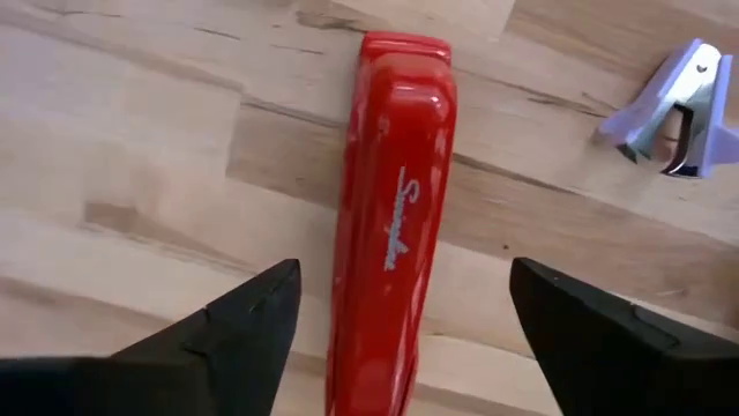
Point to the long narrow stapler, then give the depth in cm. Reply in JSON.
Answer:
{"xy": [388, 220], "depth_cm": 12.1}

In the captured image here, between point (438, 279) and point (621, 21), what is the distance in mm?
143

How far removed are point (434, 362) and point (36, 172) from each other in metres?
0.226

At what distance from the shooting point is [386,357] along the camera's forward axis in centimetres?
14.7

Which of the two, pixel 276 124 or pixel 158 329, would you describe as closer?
pixel 276 124

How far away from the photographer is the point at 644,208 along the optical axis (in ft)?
0.601

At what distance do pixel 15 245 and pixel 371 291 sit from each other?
192mm

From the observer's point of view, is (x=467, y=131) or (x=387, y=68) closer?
(x=387, y=68)

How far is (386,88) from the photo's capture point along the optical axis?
11.6cm

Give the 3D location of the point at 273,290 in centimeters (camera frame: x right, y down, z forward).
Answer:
(-2.3, 1.8, 8.3)

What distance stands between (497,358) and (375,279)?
0.399 ft

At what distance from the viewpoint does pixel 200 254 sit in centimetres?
19.2

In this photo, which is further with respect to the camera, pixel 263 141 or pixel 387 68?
pixel 263 141

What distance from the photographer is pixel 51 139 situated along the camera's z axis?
174mm

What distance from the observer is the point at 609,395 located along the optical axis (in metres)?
0.070

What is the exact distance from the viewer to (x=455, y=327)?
8.05 inches

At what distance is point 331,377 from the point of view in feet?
0.531

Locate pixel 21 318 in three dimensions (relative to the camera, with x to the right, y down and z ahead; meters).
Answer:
(-0.195, 0.060, 0.202)

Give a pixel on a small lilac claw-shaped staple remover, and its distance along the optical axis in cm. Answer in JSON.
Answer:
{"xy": [667, 103], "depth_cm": 15.5}
